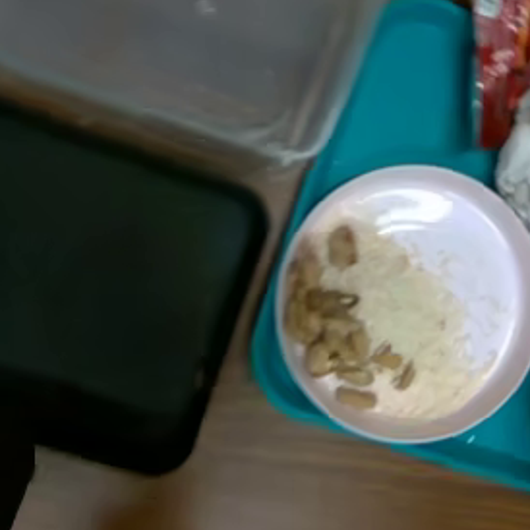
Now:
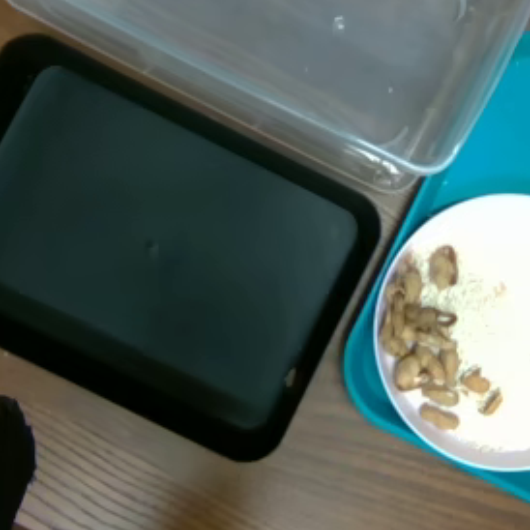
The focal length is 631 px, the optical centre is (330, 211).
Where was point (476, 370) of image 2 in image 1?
[387, 346]
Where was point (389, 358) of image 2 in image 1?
[299, 347]
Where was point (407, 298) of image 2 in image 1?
[308, 285]
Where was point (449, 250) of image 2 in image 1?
[346, 230]
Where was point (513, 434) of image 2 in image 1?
[430, 404]
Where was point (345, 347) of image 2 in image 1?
[251, 342]
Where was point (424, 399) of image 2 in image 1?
[339, 382]
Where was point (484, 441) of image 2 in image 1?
[403, 415]
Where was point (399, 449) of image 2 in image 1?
[320, 436]
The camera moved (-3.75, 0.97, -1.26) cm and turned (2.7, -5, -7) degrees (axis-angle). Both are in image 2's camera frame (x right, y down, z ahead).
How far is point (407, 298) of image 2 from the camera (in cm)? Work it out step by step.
Same point in image 1: (308, 285)
Lens distortion: small
Without the rotation = (308, 285) rotated by (-2.7, 5, 7) degrees = (352, 315)
Disparity in x = 352 - 407 = -55 px
Pixels from centre = 352 - 330 = 22 px
Depth = (focal length * move right - pixels from centre * move ahead) / disparity = (631 * (-3.75) - 22 * (-1.26)) / (-55) = (-2366.25 - (-27.72)) / (-55) = -2338.53 / (-55) = 42.5 cm
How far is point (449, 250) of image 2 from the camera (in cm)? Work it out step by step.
Same point in image 1: (346, 230)
Lens distortion: small
Without the rotation = (346, 230) rotated by (-2.7, 5, 7) degrees = (397, 265)
Disparity in x = 397 - 449 = -52 px
Pixels from centre = 397 - 330 = 67 px
Depth = (focal length * move right - pixels from centre * move ahead) / disparity = (631 * (-3.75) - 67 * (-1.26)) / (-52) = (-2366.25 - (-84.42)) / (-52) = -2281.83 / (-52) = 43.9 cm
